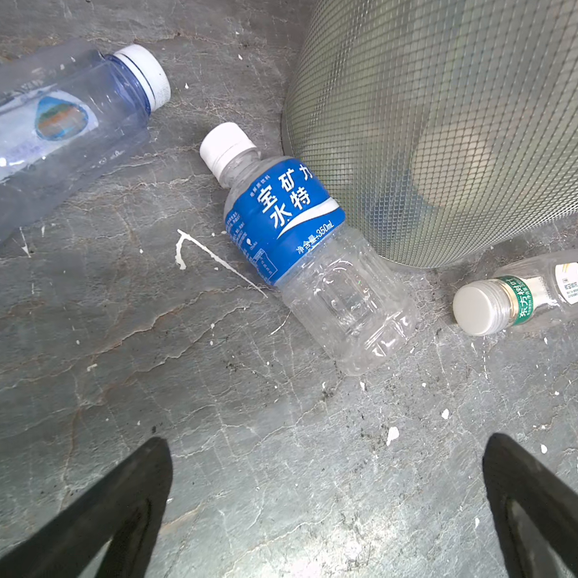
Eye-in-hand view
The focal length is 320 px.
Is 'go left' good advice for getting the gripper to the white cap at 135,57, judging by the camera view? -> yes
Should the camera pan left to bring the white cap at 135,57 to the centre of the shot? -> yes
